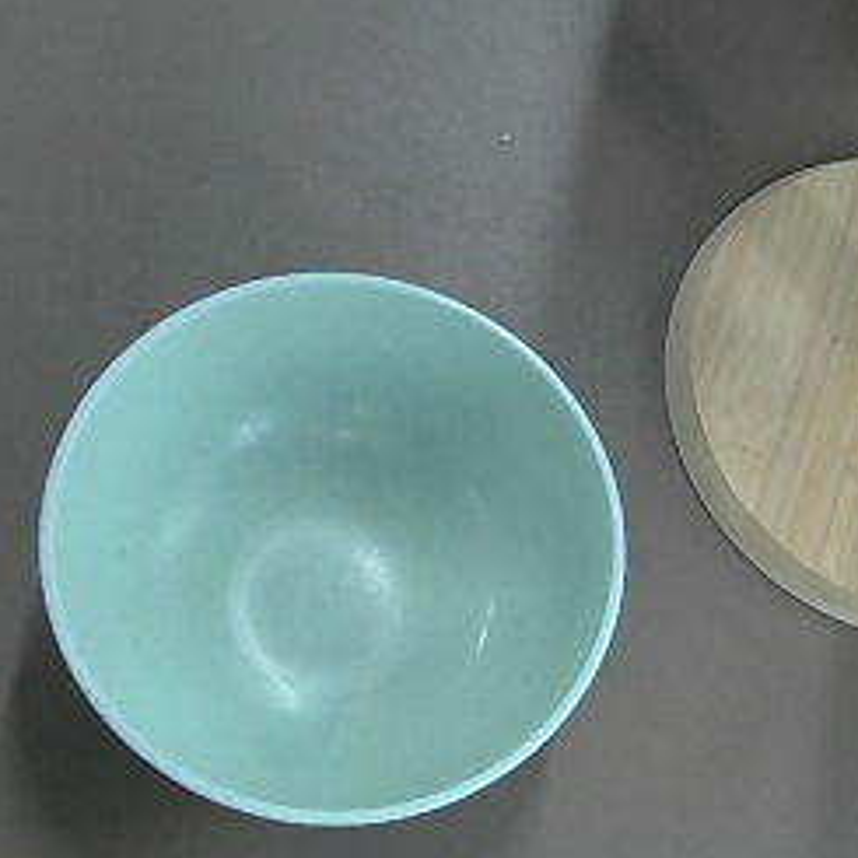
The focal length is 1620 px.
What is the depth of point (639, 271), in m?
0.477
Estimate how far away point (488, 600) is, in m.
0.413
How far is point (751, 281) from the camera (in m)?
0.470
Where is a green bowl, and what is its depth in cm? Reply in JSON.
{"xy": [334, 527], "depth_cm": 42.0}
